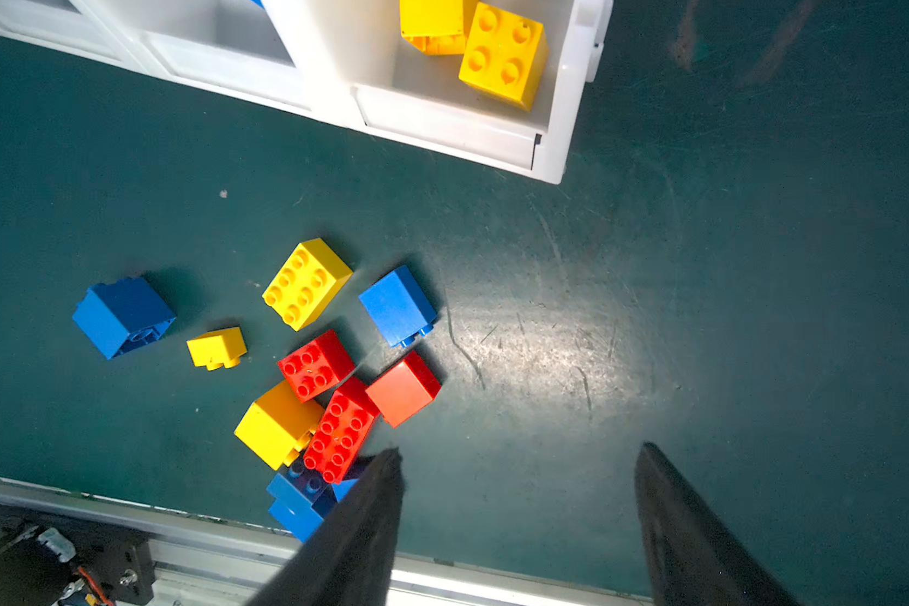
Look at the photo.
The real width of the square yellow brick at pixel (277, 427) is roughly four centimetres.
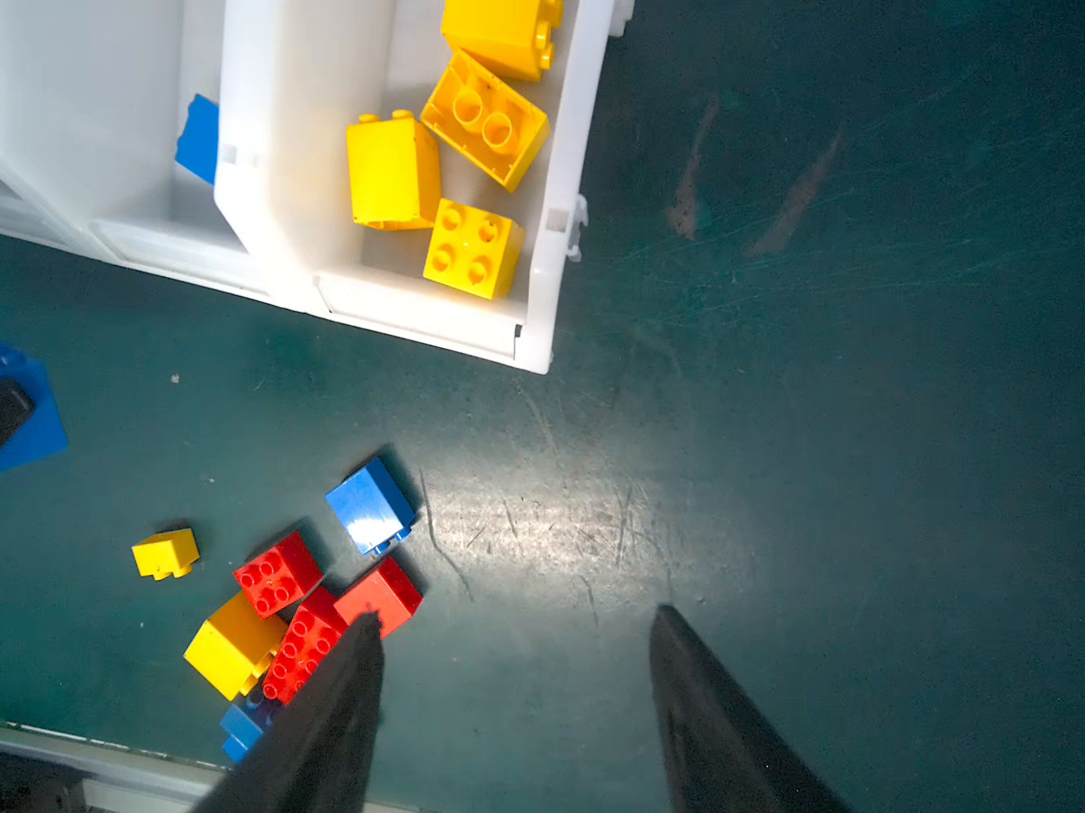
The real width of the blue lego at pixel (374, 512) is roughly four centimetres.
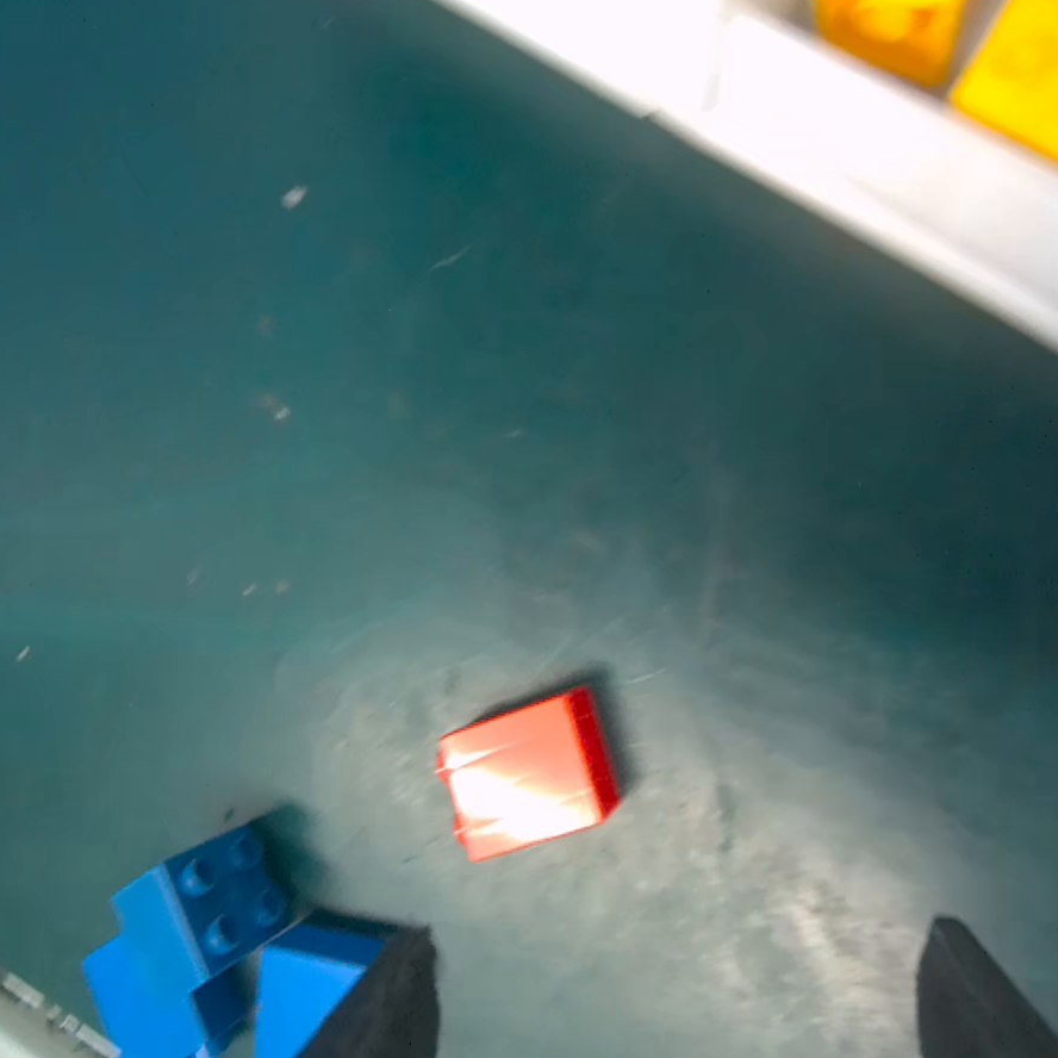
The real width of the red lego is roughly four centimetres.
